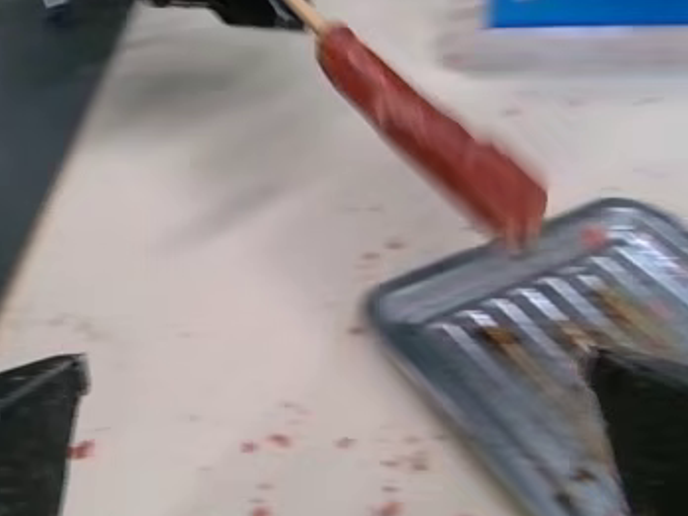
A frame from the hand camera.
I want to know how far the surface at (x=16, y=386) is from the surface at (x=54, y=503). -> ~1.5 cm.
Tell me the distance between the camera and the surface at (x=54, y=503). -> ~8.5 cm.
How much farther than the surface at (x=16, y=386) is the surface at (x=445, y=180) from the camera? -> ~16.1 cm.
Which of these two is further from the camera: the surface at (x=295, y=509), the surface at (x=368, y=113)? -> The surface at (x=368, y=113).
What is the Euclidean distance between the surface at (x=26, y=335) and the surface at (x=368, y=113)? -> ~14.3 cm.
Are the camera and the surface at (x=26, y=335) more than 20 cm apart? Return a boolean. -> True
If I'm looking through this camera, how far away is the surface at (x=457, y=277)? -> ~29.1 cm.
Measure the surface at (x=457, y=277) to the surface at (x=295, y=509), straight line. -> ~11.1 cm.
